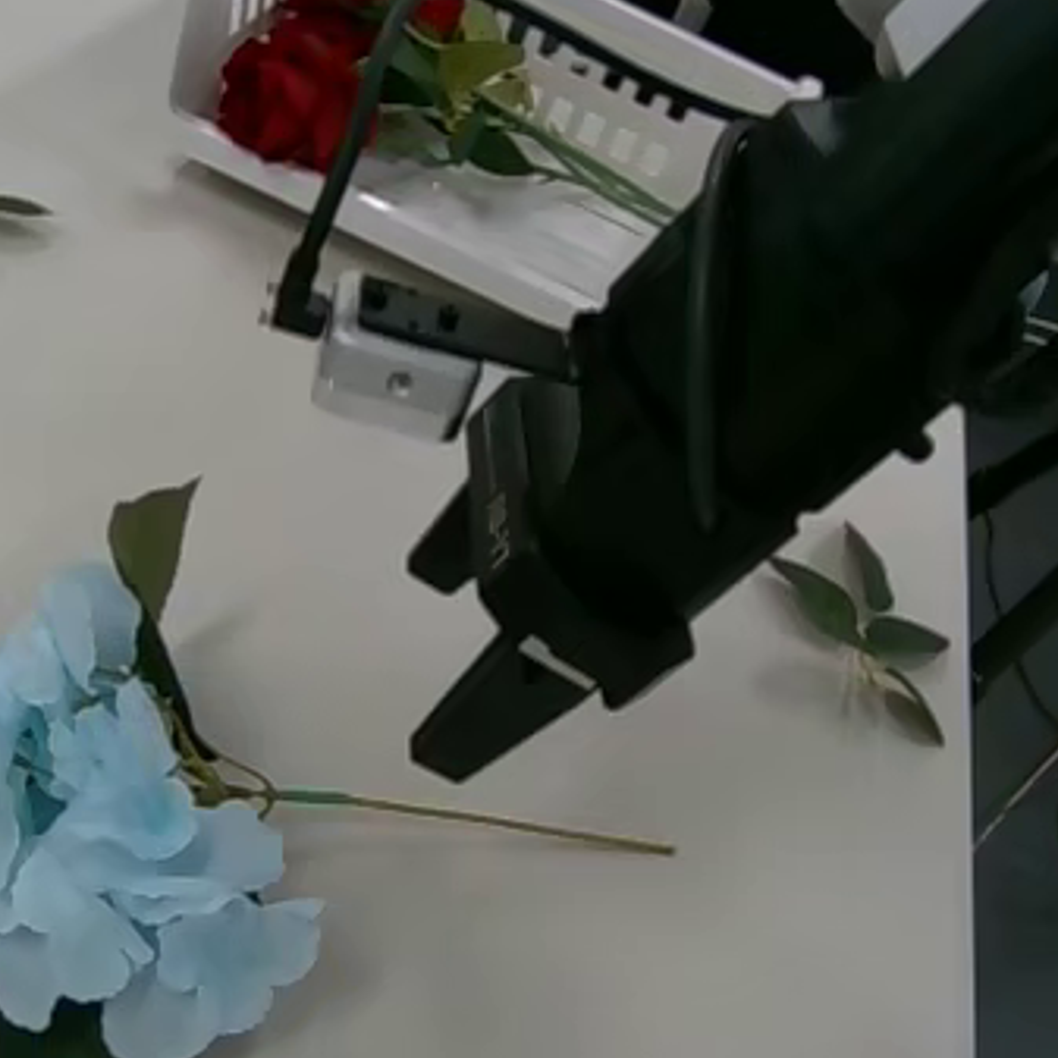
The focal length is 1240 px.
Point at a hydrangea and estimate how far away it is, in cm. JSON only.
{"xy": [54, 811], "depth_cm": 38.9}
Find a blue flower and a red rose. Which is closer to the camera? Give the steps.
Blue flower: at (199, 981), depth ≈ 37.5 cm
Red rose: at (293, 92), depth ≈ 66.6 cm
Compare the depths: 37.5 < 66.6
Answer: blue flower
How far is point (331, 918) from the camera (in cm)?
44.5
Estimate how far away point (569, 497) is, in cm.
33.8
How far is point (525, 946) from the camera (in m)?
0.463
